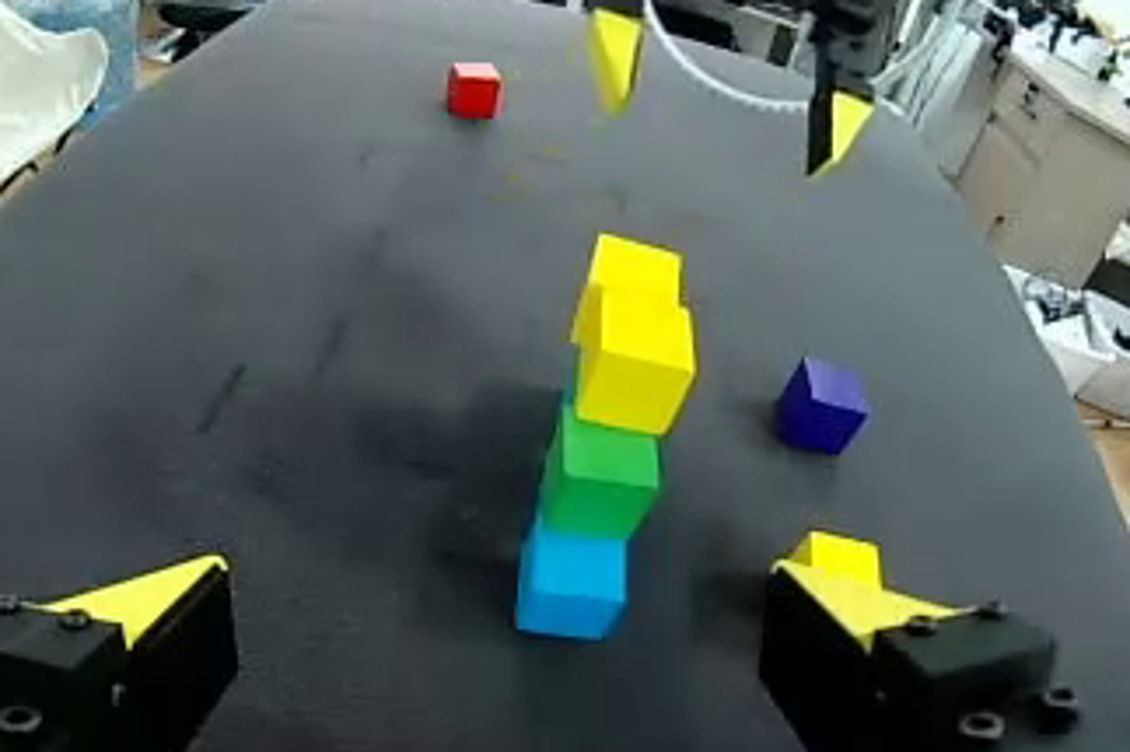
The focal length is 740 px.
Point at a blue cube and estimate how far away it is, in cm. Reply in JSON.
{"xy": [575, 575], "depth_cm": 22.0}
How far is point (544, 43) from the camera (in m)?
0.673
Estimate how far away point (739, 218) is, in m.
0.480
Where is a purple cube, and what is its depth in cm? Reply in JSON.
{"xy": [823, 400], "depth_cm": 30.5}
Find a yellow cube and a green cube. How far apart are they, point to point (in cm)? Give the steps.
Yellow cube: at (638, 365), depth ≈ 21.7 cm
Green cube: at (596, 494), depth ≈ 21.8 cm
Gap across the image ≈ 4.2 cm
Depth gap = 21.8 - 21.7 = 0.1 cm
Straight-line distance = √(gap across the image² + depth gap²) = √(4.2² + 0.1²) = 4.2 cm
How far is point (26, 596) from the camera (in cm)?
20.0
